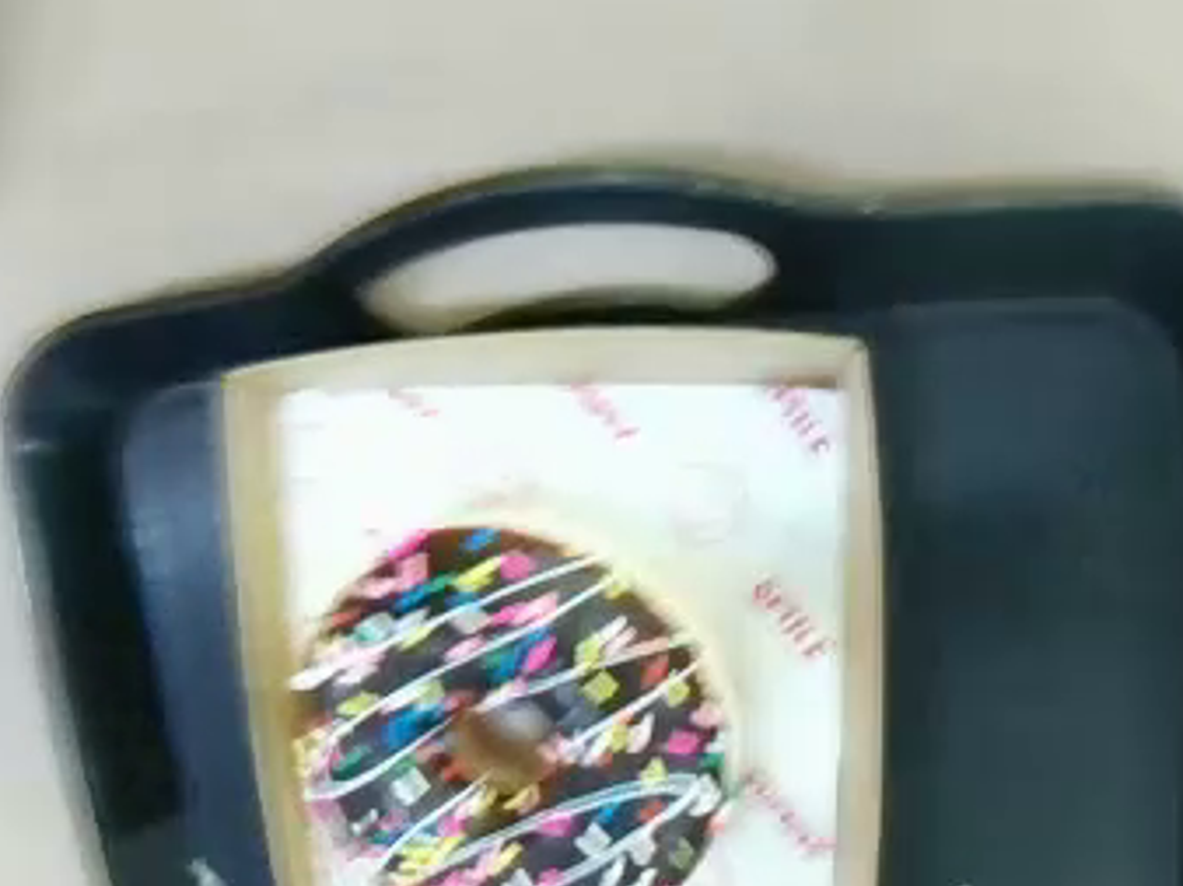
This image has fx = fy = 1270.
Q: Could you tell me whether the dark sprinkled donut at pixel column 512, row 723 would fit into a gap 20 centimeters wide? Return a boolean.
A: true
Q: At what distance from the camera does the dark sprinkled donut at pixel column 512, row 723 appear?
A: roughly 24.6 centimeters
